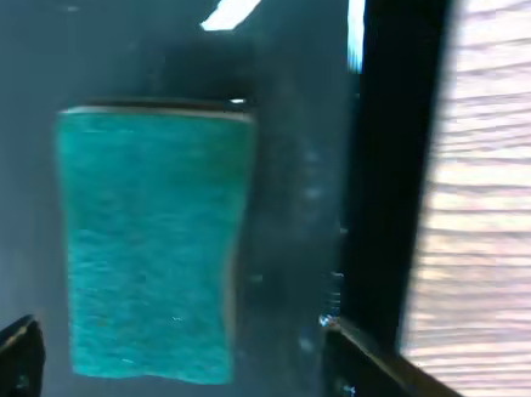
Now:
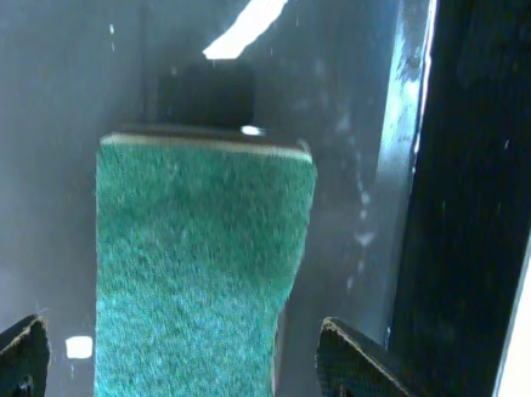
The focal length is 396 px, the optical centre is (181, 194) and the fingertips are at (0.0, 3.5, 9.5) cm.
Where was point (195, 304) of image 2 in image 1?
[154, 254]
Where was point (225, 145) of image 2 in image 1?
[172, 111]
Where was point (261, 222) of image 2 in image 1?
[207, 178]
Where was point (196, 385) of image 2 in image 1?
[160, 324]
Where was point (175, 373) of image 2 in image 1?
[141, 316]
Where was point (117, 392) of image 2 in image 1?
[91, 332]
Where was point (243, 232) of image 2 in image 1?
[191, 187]
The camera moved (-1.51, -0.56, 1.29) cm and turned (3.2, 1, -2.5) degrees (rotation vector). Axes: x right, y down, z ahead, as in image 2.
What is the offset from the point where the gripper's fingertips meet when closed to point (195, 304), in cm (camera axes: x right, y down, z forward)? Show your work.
Match in image 1: (154, 254)
Lens distortion: small
Corrected for the turn = (154, 254) rotated by (-3.2, -1, 2.5) degrees = (144, 276)
Parallax in x = 144 - 195 = -51 px
Pixels from centre = 144 - 181 = -37 px
Depth = (focal length * move right - pixels from centre * move ahead) / parallax = (396 * (-1.51) - (-37) * 1.29) / (-51) = (-597.96 - (-47.73)) / (-51) = -550.23 / (-51) = 10.8 cm
Right of the camera = (x - centre x) * depth / focal length = (195 - 181) * 10.8 / 396 = 0.4 cm
Down from the camera = (y - centre y) * depth / focal length = (304 - 194) * 10.8 / 396 = 3.0 cm
Offset = (right, down, depth) - fingertips = (0.4, 3.0, 10.8) - (0.0, 3.5, 9.5) = (0.4, -0.5, 1.3) cm
If I closed now, would that point be between the fingertips? maybe
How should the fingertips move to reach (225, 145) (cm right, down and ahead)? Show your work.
Match in image 1: (172, 111)
Lens distortion: small
Corrected for the turn = (172, 111) rotated by (-3.2, -1, 2.5) degrees = (168, 133)
Parallax in x = 168 - 225 = -57 px
Pixels from centre = 168 - 181 = -13 px
Depth = (focal length * move right - pixels from centre * move ahead) / parallax = (396 * (-1.51) - (-13) * 1.29) / (-57) = (-597.96 - (-16.77)) / (-57) = -581.19 / (-57) = 10.2 cm
Right of the camera = (x - centre x) * depth / focal length = (225 - 181) * 10.2 / 396 = 1.1 cm
Down from the camera = (y - centre y) * depth / focal length = (145 - 194) * 10.2 / 396 = -1.3 cm
Offset = (right, down, depth) - fingertips = (1.1, -1.3, 10.2) - (0.0, 3.5, 9.5) = (1.1, -4.8, 0.7) cm
If I closed now, would that point be between the fingertips? no
